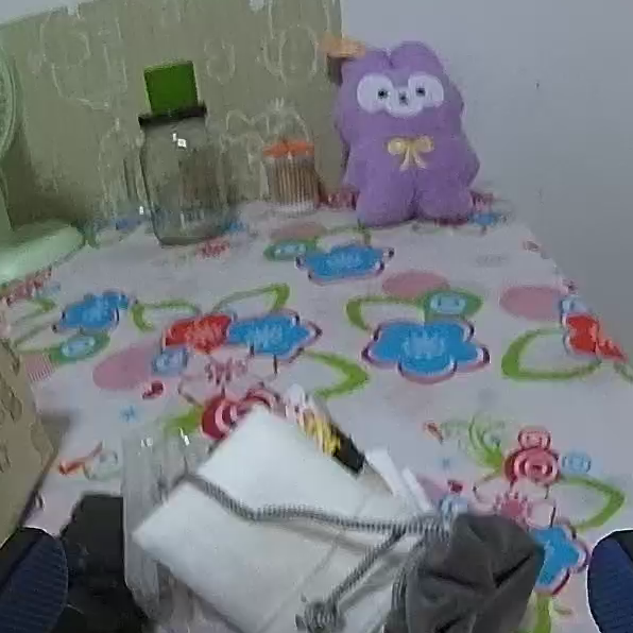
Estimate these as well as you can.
Operator: Not the length, the width: how wide is the purple plush bunny? No need to be exact.
Robot: 12 centimeters
Operator: Say which is nearer to the lens: the flowered cloth or the purple plush bunny.
Robot: the flowered cloth
Operator: For this image, determine the depth of the white drawstring pouch. No need to be exact.
Robot: 22 centimeters
